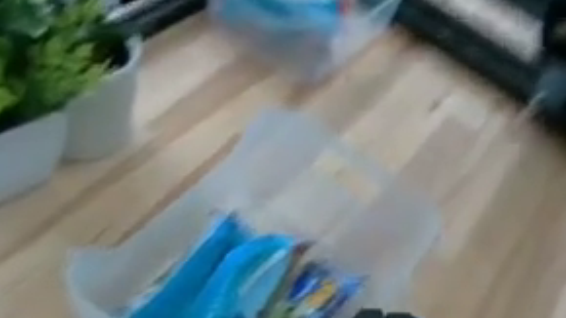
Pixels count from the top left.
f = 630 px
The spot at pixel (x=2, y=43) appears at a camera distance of 33.5 centimeters.
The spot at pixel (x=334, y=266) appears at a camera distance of 42.6 centimeters.
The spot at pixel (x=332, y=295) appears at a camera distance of 39.5 centimeters.
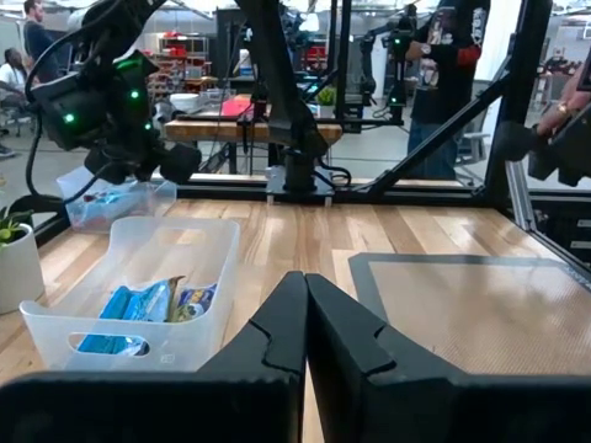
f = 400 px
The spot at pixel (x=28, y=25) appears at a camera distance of 371.8 centimeters.
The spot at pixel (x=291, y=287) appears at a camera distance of 9.2 centimeters.
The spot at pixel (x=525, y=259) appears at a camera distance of 55.9 centimeters.
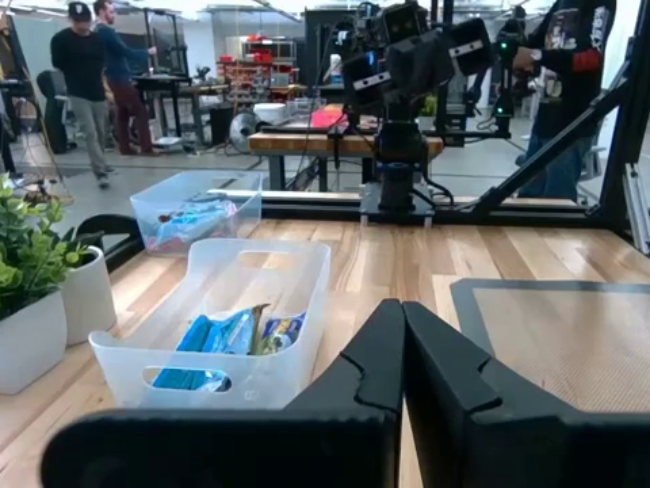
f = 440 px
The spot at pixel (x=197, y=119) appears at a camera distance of 481.2 centimeters.
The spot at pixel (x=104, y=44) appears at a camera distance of 394.6 centimeters.
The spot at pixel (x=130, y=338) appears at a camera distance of 34.1 centimeters.
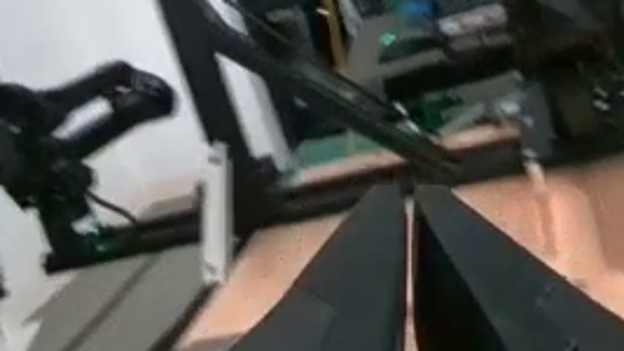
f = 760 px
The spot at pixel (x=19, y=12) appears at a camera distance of 344.2 centimeters.
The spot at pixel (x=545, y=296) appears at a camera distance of 7.2 centimeters.
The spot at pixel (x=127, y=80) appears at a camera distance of 109.8 centimeters.
